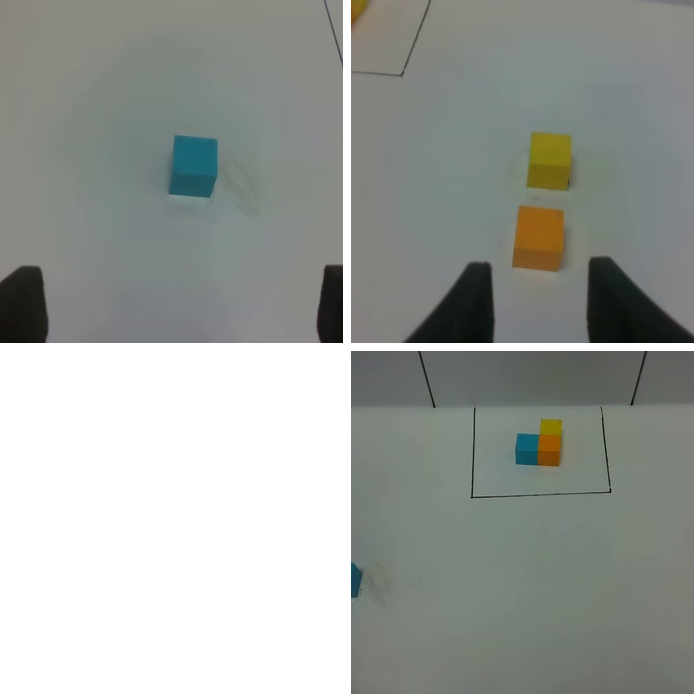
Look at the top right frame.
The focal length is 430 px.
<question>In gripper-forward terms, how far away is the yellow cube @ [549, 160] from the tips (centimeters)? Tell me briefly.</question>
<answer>The gripper's remaining advance to be level with the yellow cube @ [549, 160] is 27.5 centimeters.</answer>
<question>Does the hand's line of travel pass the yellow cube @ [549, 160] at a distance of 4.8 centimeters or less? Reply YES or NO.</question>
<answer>NO</answer>
